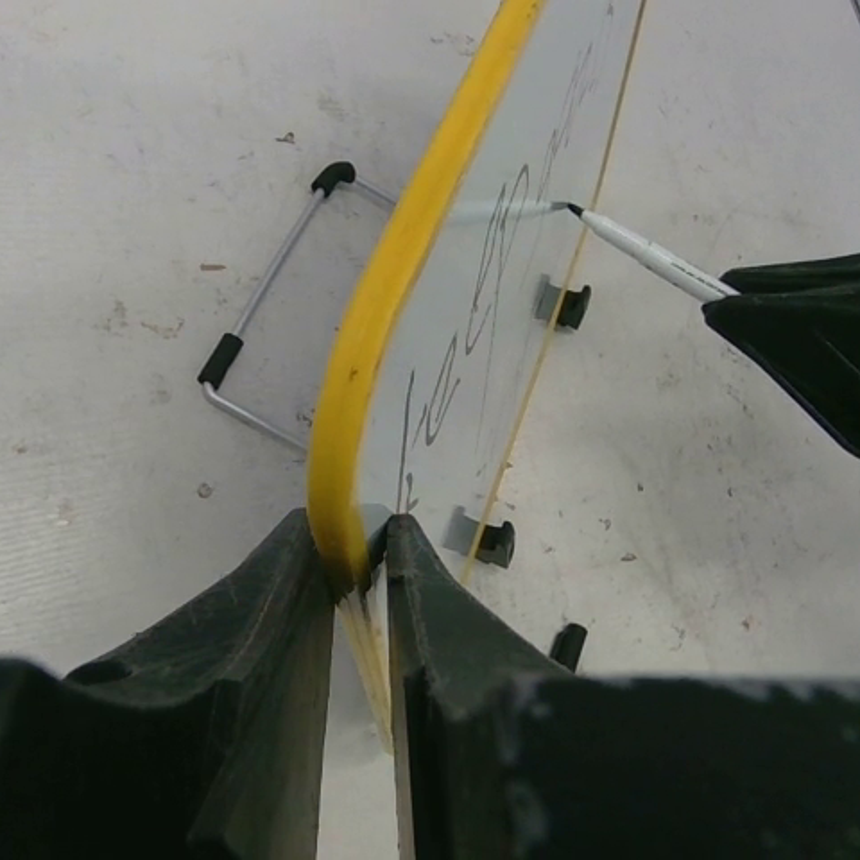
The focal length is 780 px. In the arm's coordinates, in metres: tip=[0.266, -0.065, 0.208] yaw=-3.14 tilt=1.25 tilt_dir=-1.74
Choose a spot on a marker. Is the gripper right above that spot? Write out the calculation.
Marker: at (699, 285)
Where the gripper would land: (354, 527)
Offset right in the picture: about 0.170 m
Offset up in the picture: about 0.124 m
Picture right, in the arm's axes = (cos(yaw), sin(yaw)) = (cos(-3.14), sin(-3.14)) = (-1.000, -0.002)
Picture up, in the arm's axes = (-sin(yaw), cos(yaw)) = (0.002, -1.000)
Move = offset right * picture right + offset up * picture up = 0.170 * (-1.000, -0.002) + 0.124 * (0.002, -1.000) = (-0.170, -0.124) m
Target = tip + move = (0.266, -0.065) + (-0.170, -0.124) = (0.096, -0.189) m
Distance to move = sqrt((-0.170)^2 + (-0.124)^2) = 0.210 m
Lined up (within 0.02 m)? 0.210 >= 0.02, so no
